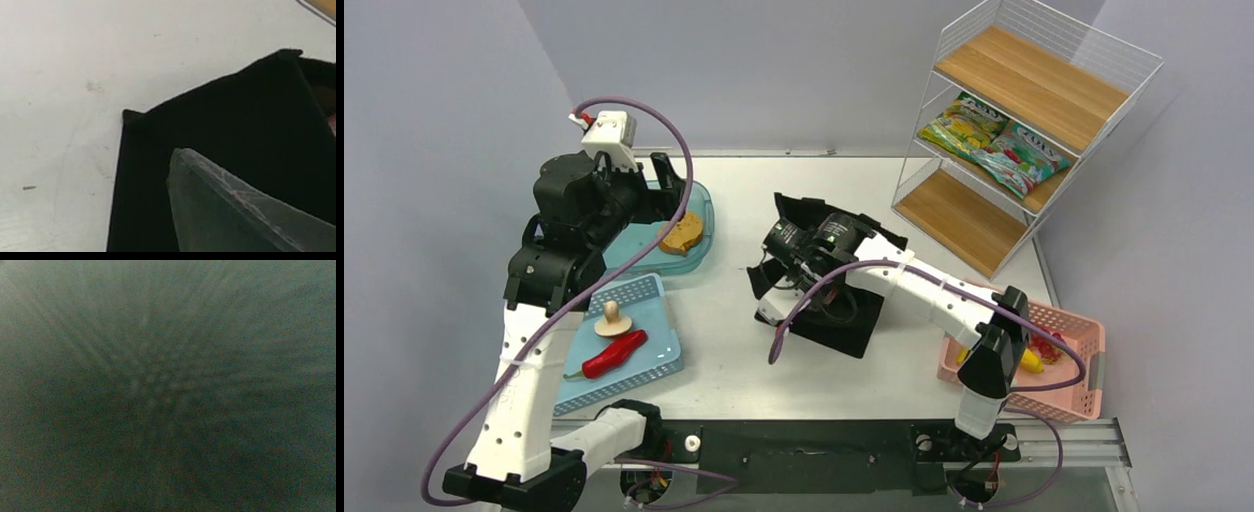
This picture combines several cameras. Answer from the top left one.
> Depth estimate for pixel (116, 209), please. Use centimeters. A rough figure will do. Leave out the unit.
55
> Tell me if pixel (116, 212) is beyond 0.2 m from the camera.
Yes
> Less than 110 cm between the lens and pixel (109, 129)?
Yes
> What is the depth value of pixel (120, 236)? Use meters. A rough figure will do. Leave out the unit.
0.53
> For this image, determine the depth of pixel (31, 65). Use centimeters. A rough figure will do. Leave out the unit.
58
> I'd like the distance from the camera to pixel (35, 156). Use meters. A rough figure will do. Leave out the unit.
0.55
